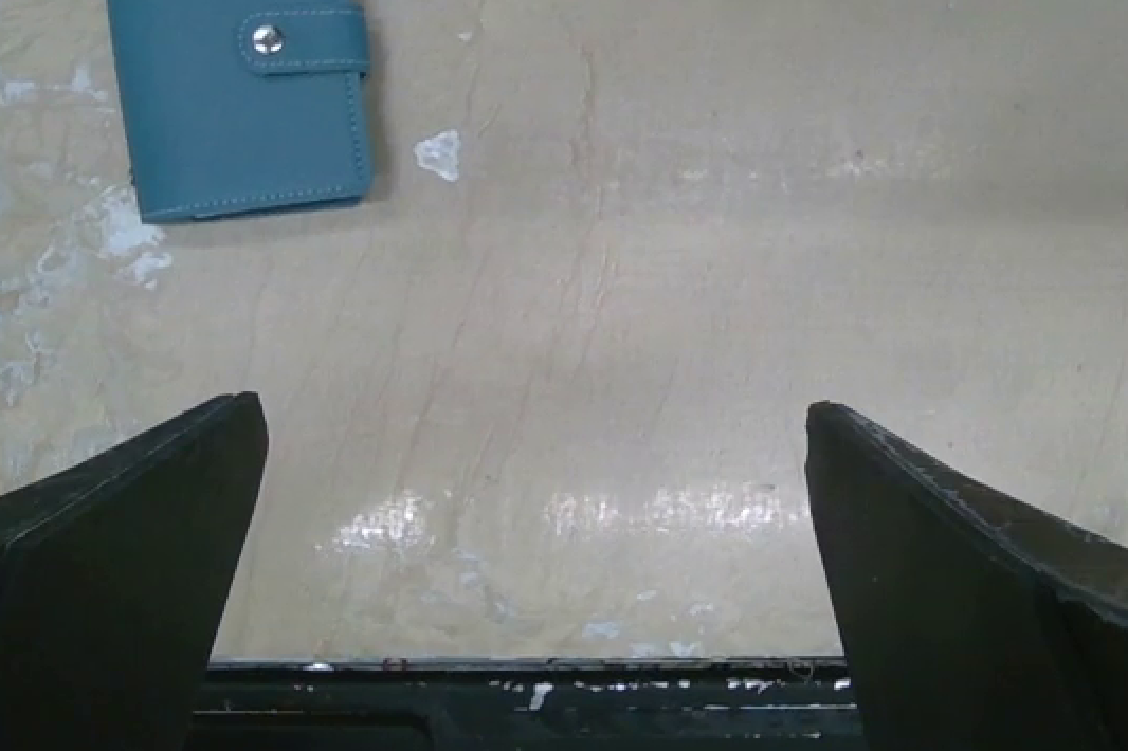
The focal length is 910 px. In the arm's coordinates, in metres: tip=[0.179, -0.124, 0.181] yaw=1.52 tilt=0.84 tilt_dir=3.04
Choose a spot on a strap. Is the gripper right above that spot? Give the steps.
Strap: pixel (310, 41)
Spot straight below the gripper: (521, 340)
Offset right in the picture: about -0.068 m
Offset up in the picture: about 0.098 m
Picture right, in the arm's axes = (cos(yaw), sin(yaw)) = (cos(1.52), sin(1.52)) = (0.051, 0.999)
Picture up, in the arm's axes = (-sin(yaw), cos(yaw)) = (-0.999, 0.051)
Move = offset right * picture right + offset up * picture up = -0.068 * (0.051, 0.999) + 0.098 * (-0.999, 0.051) = (-0.101, -0.063) m
Target = tip + move = (0.179, -0.124) + (-0.101, -0.063) = (0.078, -0.187) m
Distance to move = sqrt((-0.101)^2 + (-0.063)^2) = 0.119 m
Lined up (within 0.02 m)? 0.119 >= 0.02, so no
